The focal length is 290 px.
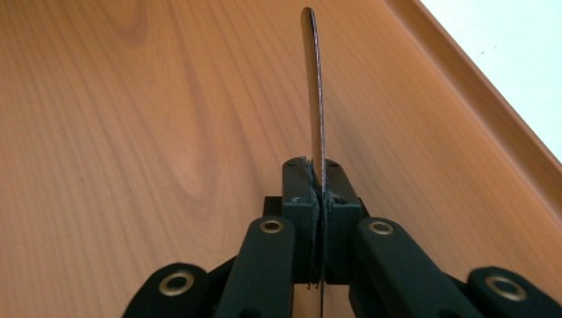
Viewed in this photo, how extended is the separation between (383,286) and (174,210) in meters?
0.09

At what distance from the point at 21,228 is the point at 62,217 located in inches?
0.61

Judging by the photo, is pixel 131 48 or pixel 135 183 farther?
pixel 131 48

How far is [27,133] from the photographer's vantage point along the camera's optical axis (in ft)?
0.43

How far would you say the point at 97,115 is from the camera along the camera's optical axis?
0.13 m

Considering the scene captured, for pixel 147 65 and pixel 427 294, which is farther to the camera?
pixel 147 65

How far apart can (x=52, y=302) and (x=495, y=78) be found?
0.23 meters

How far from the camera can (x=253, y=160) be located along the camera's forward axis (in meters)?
0.13

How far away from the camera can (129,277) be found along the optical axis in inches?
4.34

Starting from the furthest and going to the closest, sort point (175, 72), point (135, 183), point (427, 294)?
point (175, 72)
point (135, 183)
point (427, 294)

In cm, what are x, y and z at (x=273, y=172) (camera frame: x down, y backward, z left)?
(0.6, -12.8, 0.3)

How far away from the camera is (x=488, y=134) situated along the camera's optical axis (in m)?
0.14

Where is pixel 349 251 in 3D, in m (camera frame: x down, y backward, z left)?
(0.023, -0.073, -0.017)

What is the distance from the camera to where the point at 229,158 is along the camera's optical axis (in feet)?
0.42

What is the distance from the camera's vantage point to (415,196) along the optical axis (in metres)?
0.13

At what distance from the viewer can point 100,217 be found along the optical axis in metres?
0.12

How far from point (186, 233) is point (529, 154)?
0.15 meters
